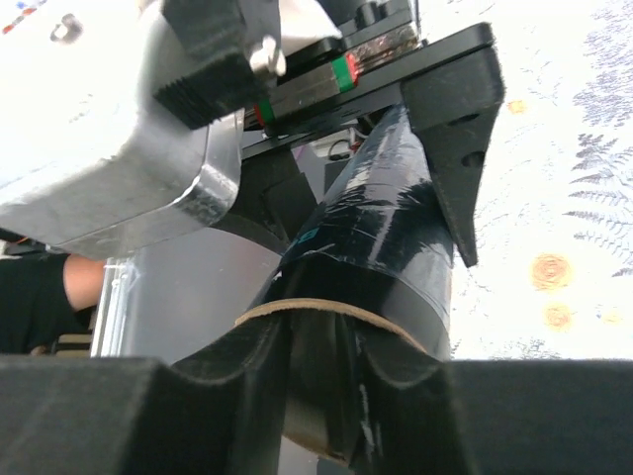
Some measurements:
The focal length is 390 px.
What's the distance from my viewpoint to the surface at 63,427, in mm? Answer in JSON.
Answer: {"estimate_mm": 31}
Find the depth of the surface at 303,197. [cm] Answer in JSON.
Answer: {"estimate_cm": 19.5}
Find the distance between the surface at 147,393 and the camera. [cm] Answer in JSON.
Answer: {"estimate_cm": 3.7}
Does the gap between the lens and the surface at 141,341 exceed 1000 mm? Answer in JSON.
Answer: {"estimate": false}
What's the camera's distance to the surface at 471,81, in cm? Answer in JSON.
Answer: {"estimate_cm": 8.8}
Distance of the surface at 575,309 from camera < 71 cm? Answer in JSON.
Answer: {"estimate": true}
